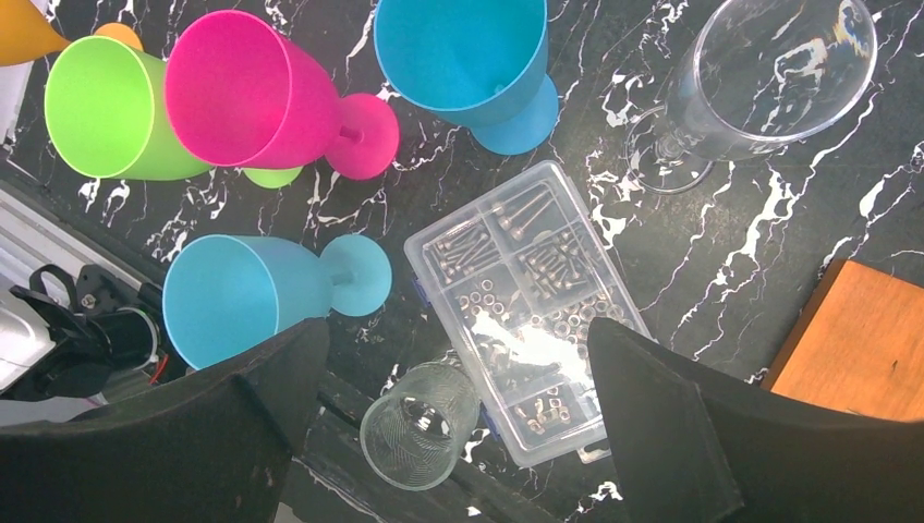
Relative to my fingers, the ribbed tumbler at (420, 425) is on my left.
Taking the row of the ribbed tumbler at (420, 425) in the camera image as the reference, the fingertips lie above it.
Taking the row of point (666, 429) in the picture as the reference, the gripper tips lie above it.
